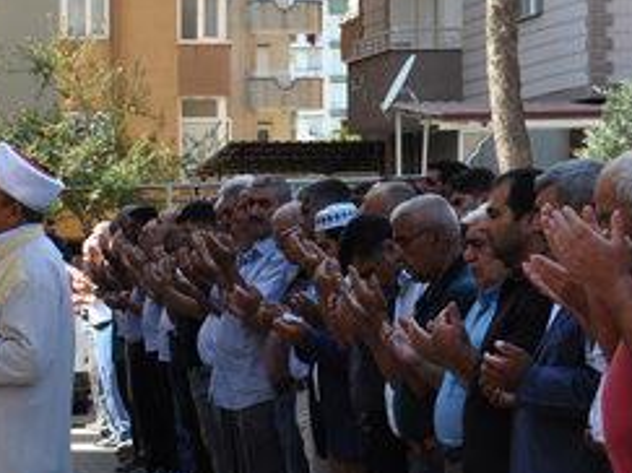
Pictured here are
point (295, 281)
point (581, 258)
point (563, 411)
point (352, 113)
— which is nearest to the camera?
point (581, 258)

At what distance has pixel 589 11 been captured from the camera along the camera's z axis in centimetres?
3682

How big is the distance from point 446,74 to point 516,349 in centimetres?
3471

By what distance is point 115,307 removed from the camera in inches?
842

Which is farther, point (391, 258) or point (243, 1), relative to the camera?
point (243, 1)

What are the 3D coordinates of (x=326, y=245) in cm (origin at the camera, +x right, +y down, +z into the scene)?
(5, 4, 1319)

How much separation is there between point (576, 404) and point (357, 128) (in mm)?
38601

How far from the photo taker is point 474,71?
1682 inches

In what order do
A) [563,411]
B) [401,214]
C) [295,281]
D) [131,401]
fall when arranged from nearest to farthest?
[563,411] < [401,214] < [295,281] < [131,401]

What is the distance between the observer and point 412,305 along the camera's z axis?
1105 centimetres

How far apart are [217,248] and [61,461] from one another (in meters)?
5.49

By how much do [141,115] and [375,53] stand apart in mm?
8591

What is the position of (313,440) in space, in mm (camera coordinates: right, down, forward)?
(-11, 912, 12573)

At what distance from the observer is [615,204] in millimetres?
8248

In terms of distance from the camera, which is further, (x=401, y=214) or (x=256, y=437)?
(x=256, y=437)

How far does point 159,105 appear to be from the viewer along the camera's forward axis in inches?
2246

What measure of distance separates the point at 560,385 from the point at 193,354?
9.47 m

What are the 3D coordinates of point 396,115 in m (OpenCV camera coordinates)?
(1.11, -1.66, 38.92)

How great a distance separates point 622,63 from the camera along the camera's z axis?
37.1 meters

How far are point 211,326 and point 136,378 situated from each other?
5809mm

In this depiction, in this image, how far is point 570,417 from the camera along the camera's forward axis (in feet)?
28.2

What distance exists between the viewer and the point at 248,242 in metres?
15.0

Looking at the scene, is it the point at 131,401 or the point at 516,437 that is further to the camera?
the point at 131,401
